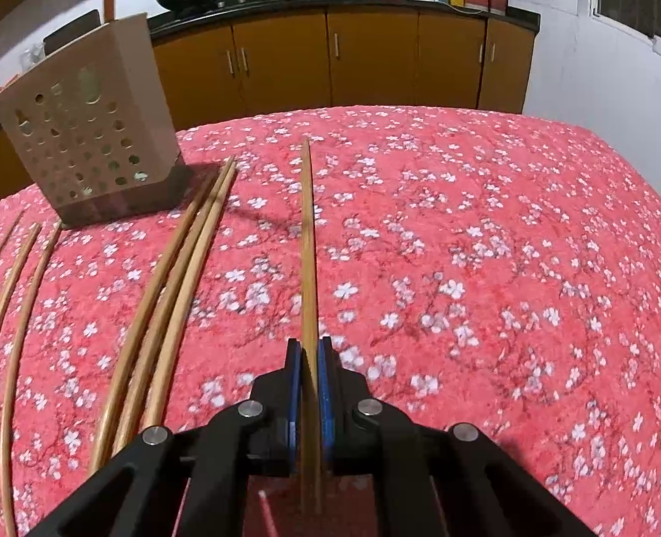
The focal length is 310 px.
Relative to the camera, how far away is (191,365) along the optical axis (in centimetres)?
12.3

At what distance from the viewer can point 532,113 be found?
1299 millimetres

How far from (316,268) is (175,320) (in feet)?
0.249

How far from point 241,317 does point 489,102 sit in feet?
5.700

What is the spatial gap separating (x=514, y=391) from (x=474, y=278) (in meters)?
0.063

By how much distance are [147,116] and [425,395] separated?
0.216 metres

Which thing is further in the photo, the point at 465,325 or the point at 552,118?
the point at 552,118

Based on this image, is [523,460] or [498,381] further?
[498,381]

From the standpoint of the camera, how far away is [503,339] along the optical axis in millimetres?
127

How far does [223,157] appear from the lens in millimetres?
241

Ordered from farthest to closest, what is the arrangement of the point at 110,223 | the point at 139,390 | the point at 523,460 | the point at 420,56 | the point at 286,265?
the point at 420,56 > the point at 110,223 > the point at 286,265 > the point at 139,390 > the point at 523,460

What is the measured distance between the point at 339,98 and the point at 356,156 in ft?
3.853

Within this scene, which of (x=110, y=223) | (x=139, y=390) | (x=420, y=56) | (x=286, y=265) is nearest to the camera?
(x=139, y=390)

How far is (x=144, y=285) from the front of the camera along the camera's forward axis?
0.153 m

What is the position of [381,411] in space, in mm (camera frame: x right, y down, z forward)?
(14, 37, 73)

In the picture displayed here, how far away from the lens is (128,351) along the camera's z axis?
12.2 cm

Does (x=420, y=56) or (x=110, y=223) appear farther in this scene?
(x=420, y=56)

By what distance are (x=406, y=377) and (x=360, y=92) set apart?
4.466 feet

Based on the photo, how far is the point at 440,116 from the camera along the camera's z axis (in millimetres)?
300

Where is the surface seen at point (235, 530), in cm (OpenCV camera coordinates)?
(-1.6, 4.6, 3.8)

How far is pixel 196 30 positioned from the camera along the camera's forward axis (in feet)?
2.724

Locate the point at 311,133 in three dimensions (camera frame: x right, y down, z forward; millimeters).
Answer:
(-16, -123, 263)

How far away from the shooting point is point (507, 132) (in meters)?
0.286
